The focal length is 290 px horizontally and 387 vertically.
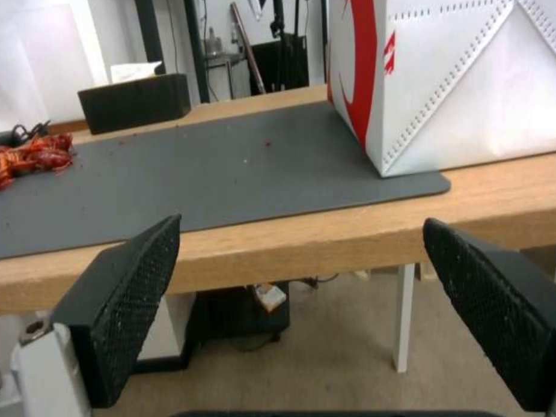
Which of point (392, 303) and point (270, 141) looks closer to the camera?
point (270, 141)

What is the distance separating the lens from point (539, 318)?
68mm

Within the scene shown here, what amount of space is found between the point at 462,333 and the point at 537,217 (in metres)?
1.13

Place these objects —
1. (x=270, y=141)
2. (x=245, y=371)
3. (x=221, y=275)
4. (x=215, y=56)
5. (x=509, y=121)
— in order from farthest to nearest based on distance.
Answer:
1. (x=215, y=56)
2. (x=245, y=371)
3. (x=270, y=141)
4. (x=509, y=121)
5. (x=221, y=275)

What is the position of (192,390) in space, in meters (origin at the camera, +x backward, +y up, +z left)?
(-1.079, -0.512, 0.319)

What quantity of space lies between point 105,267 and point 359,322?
1.25 m

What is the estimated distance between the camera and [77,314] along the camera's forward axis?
2.69 inches

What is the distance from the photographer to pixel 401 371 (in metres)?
1.03

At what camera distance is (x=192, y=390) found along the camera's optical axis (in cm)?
107.9

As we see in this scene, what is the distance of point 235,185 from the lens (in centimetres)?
29.7

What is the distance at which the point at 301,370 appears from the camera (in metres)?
1.08

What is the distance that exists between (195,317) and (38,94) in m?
0.82

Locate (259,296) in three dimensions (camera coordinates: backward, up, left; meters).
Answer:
(-1.255, -0.287, 0.078)

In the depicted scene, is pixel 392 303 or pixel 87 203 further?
pixel 392 303

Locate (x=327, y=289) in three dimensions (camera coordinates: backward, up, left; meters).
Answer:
(-1.407, -0.295, -0.237)

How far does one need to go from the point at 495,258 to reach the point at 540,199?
160 millimetres

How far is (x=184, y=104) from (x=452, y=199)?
657 millimetres

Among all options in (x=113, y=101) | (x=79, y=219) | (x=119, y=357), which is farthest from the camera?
(x=113, y=101)

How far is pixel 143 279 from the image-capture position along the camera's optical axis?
0.09 m

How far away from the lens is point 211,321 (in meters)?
1.25

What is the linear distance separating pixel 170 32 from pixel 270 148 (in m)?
0.91

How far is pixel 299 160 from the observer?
12.92 inches

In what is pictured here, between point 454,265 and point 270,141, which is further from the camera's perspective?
point 270,141
